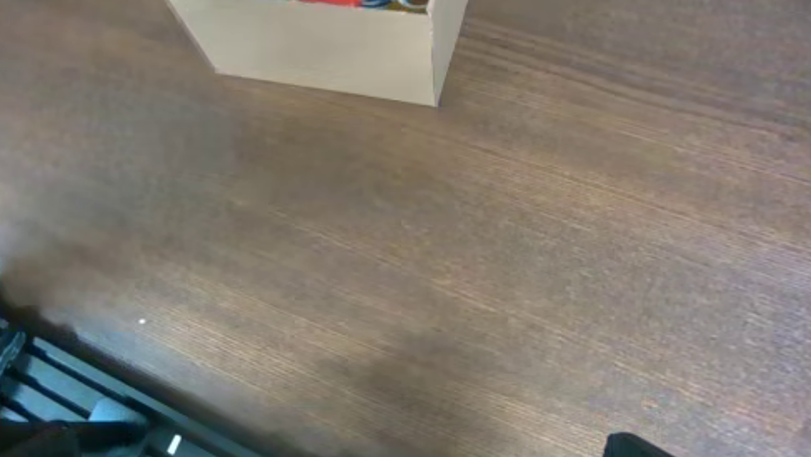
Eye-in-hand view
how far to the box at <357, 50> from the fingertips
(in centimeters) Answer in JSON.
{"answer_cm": 31.8}
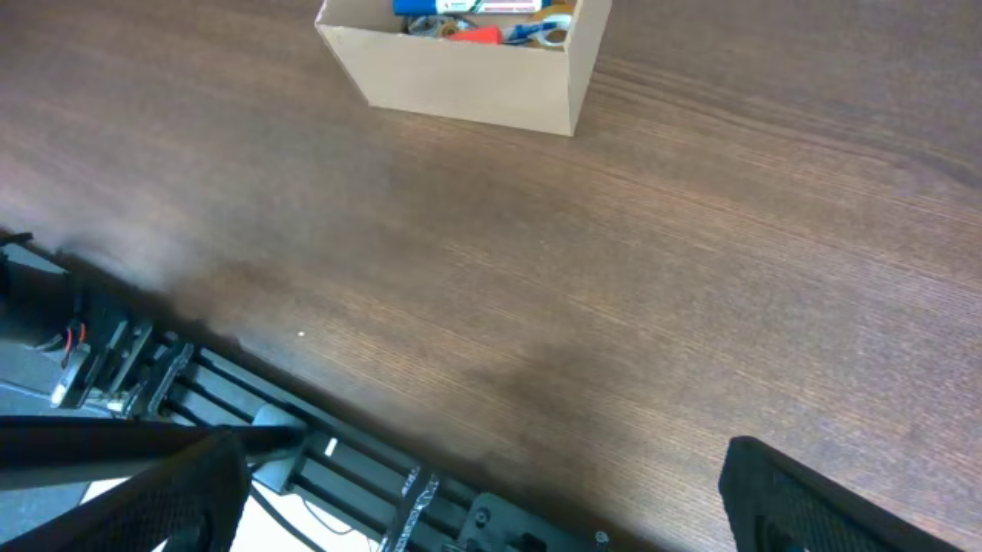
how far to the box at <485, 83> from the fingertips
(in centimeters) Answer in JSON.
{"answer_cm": 32.2}
